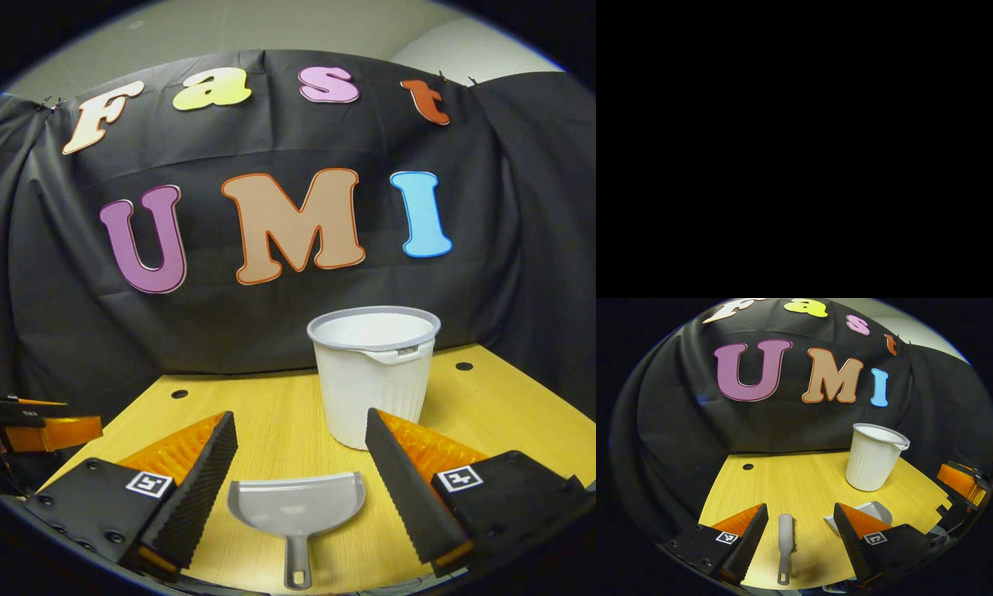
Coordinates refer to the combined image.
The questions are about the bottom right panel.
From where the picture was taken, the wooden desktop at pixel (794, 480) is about 0.39 meters away.
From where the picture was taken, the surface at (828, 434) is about 0.50 meters away.
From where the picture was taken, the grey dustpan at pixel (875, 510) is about 0.25 meters away.
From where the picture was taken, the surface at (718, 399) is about 0.36 meters away.
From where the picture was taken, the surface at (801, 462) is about 0.49 meters away.
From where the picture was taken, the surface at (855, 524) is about 0.08 meters away.
